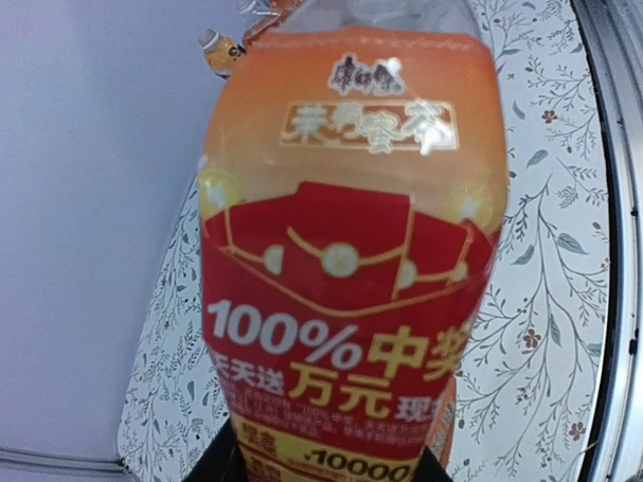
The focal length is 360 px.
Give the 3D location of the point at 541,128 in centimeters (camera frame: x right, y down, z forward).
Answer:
(23.8, -12.1, 32.8)

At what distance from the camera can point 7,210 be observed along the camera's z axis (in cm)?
44.5

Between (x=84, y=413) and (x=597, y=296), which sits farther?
(x=84, y=413)

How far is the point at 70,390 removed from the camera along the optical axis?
52.4 cm

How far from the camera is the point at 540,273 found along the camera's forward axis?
28.6 cm

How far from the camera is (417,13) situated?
55mm

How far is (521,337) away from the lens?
277mm

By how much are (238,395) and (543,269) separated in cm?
31.3

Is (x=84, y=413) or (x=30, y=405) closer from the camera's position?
(x=30, y=405)

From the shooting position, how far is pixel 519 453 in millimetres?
237

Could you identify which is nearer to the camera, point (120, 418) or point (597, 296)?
point (597, 296)

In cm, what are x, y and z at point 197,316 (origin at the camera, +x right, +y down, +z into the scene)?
(-19.7, 12.0, 54.4)

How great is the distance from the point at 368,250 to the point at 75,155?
2.252ft

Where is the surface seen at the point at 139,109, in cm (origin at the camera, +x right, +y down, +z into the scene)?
(-36.7, -26.5, 63.3)

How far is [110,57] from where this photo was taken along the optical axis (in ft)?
1.864

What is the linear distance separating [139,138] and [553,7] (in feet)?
2.472

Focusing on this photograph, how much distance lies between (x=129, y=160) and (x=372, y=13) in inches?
27.54

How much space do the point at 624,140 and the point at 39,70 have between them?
0.860m

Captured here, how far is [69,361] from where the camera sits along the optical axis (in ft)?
1.738

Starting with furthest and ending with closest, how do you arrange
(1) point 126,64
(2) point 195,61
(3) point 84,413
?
(2) point 195,61
(1) point 126,64
(3) point 84,413

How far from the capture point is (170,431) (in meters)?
0.489

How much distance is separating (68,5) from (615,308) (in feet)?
3.058

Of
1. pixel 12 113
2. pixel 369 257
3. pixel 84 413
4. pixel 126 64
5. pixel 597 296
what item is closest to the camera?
pixel 369 257
